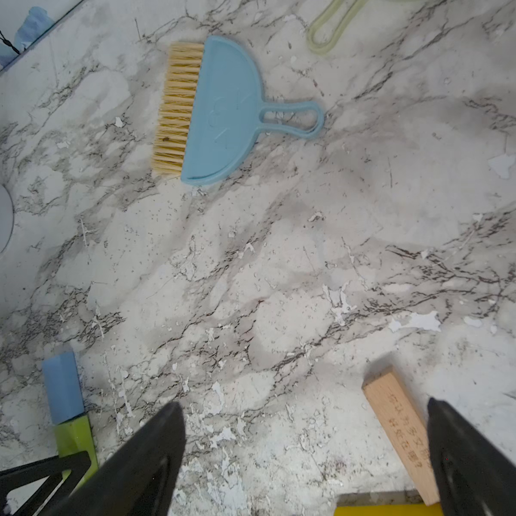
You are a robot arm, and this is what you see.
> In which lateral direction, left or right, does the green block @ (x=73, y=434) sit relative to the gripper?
The green block @ (x=73, y=434)? left.
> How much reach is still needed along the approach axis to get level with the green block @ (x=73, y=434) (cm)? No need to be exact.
Approx. 11 cm.
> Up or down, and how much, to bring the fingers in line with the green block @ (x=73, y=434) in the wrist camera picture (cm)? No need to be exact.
A correction of 18 cm down.
